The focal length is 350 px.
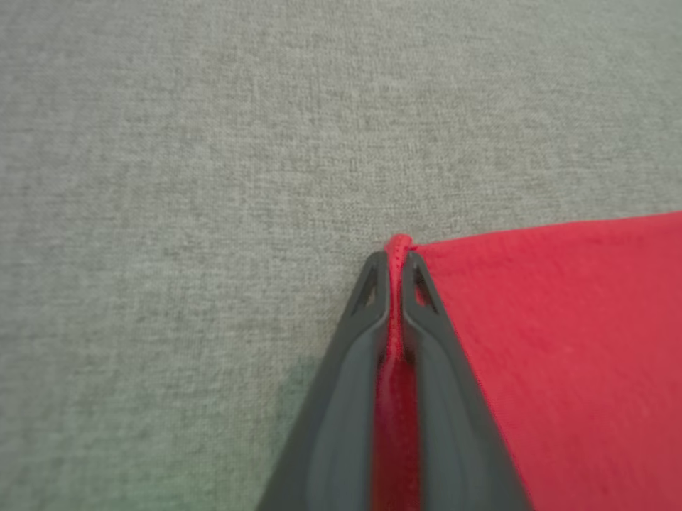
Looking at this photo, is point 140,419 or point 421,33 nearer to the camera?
point 140,419

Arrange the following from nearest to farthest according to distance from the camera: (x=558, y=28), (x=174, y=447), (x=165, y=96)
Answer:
(x=174, y=447), (x=165, y=96), (x=558, y=28)

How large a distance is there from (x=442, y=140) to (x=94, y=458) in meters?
0.115

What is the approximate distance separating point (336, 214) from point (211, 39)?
0.075 metres

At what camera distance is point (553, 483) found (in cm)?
7.3

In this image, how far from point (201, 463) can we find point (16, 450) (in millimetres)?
37

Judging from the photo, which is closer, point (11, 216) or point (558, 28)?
point (11, 216)

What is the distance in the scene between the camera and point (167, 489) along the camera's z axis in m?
0.072

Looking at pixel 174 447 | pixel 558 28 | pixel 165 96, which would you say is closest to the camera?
pixel 174 447

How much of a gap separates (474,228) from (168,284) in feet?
0.259

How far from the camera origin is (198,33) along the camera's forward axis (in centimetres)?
11.5

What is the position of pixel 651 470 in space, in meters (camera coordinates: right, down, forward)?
(0.075, 0.053, 0.073)

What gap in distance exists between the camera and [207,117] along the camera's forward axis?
10.2 centimetres

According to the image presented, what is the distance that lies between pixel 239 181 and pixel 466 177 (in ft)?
0.211

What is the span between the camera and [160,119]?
0.101 m

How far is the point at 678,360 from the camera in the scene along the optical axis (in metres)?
0.082

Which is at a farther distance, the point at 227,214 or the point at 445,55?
the point at 445,55

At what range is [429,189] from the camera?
0.317 ft

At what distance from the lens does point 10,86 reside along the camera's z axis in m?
0.104

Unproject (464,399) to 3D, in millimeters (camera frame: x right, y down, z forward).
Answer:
(22, 26, 60)

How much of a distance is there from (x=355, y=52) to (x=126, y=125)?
0.241ft

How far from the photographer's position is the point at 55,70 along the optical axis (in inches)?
4.20

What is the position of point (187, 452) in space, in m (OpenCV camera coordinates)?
(-0.031, 0.040, 0.074)
